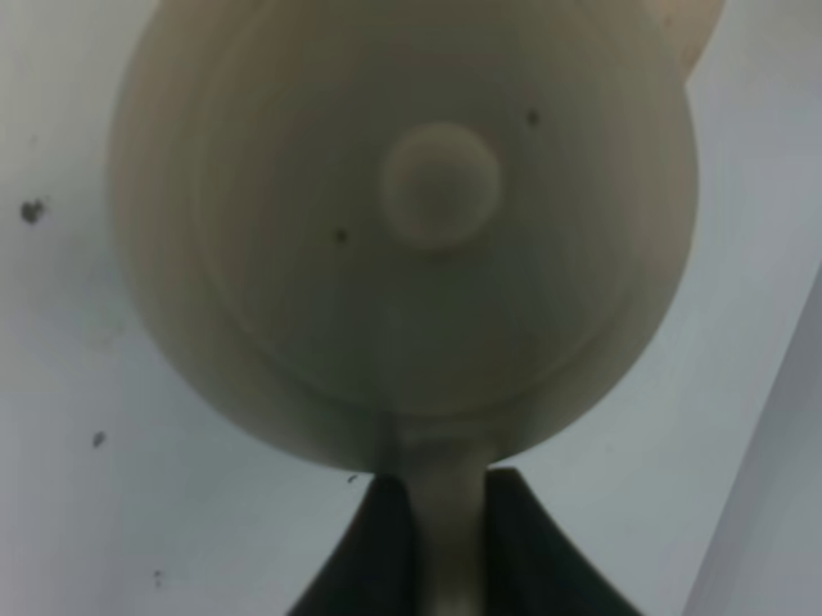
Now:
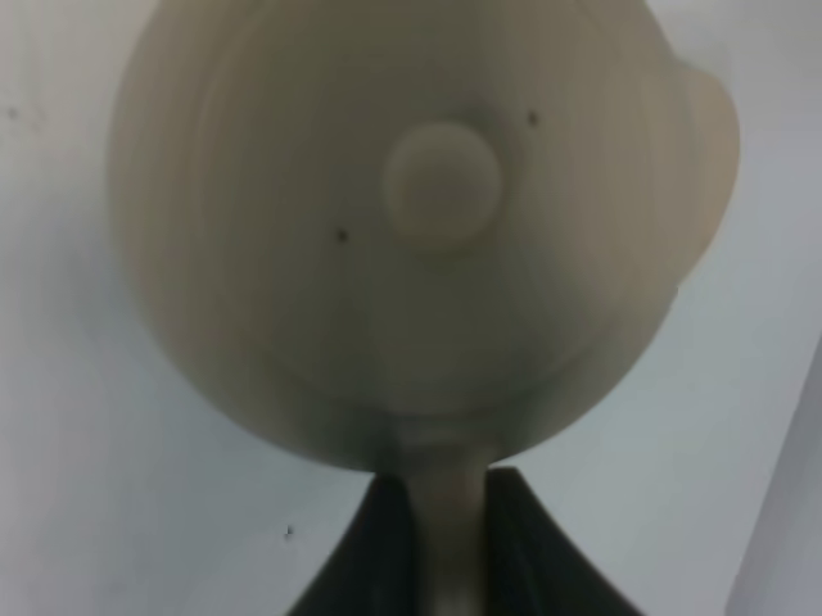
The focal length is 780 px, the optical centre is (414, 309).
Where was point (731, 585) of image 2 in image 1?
[713, 513]
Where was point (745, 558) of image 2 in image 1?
[730, 483]
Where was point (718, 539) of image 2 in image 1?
[700, 460]
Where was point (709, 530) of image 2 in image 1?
[689, 449]
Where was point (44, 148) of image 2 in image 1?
out of view
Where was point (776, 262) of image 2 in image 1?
[790, 108]
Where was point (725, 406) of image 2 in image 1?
[714, 297]
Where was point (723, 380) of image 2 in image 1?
[714, 264]
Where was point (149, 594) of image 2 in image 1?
out of view
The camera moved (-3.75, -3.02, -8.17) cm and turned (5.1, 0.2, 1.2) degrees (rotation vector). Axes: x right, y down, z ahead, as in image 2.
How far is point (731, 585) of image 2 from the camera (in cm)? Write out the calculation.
In image 1: (713, 513)
Lens distortion: small
With the camera's turn undone = (713, 513) rotated by (-5.1, -0.2, -1.2) degrees = (723, 582)
Shift in x = 723 - 731 = -8 px, too small to triangulate
Estimated depth ~ 57.9 cm
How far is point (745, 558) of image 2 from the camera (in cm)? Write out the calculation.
In image 1: (730, 483)
Lens distortion: small
With the camera's turn undone = (730, 483) rotated by (-5.1, -0.2, -1.2) degrees = (739, 550)
Shift in y = 550 - 558 = -8 px, too small to triangulate
Estimated depth ~ 56.7 cm
